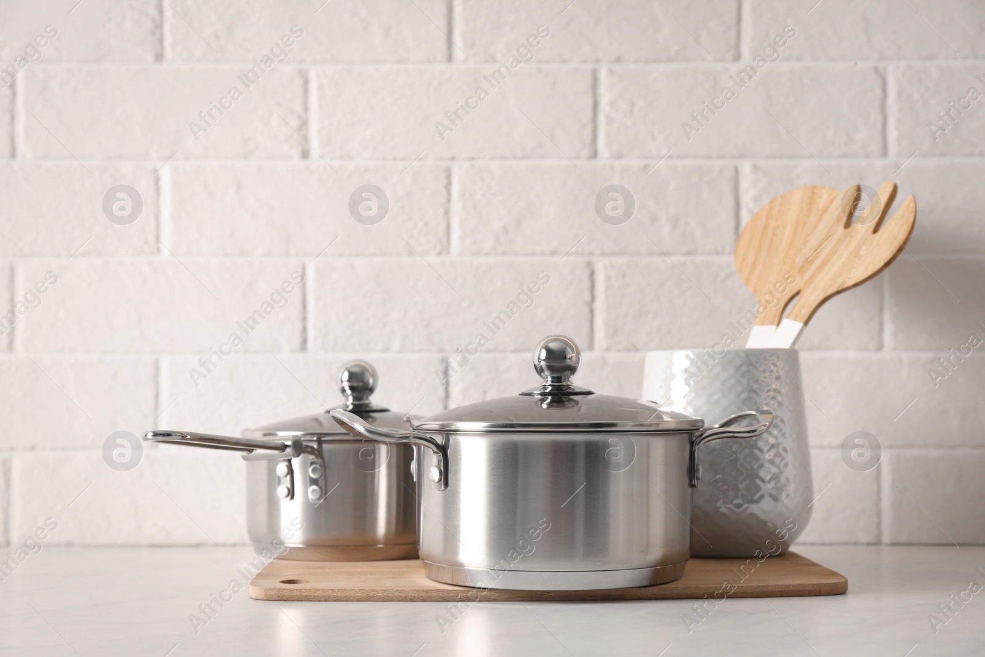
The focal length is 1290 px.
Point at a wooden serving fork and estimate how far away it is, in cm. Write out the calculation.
Position in the image: (845, 253)
Endpoints: (771, 346), (908, 196)
Apparent size = √((908 − 771)² + (346 − 196)²) = 203 px
Physical size ≈ 16.5 cm
Depth = focal length × physical size ÷ apparent size = 1290 × 16.5 ÷ 203 = 104.9 cm
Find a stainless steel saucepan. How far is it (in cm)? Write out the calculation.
Position in the image: (556, 484)
Endpoints: (343, 425), (768, 428)
Apparent size = √((768 − 343)² + (428 − 425)²) = 425 px
Physical size ≈ 28.3 cm
Depth = focal length × physical size ÷ apparent size = 1290 × 28.3 ÷ 425 = 85.9 cm
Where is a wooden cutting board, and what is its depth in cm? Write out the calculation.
Position in the image: (422, 587)
Endpoints: (249, 587), (845, 582)
Apparent size = √((845 − 249)² + (587 − 582)²) = 596 px
Physical size ≈ 41.8 cm
Depth = focal length × physical size ÷ apparent size = 1290 × 41.8 ÷ 596 = 90.5 cm
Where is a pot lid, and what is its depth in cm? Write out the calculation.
Position in the image: (559, 404)
Endpoints: (413, 422), (702, 422)
Apparent size = 702 − 413 = 289 px
Physical size ≈ 19.5 cm
Depth = focal length × physical size ÷ apparent size = 1290 × 19.5 ÷ 289 = 87.0 cm
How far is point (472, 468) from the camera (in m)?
0.865
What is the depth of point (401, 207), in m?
1.144
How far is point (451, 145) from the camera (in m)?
1.147
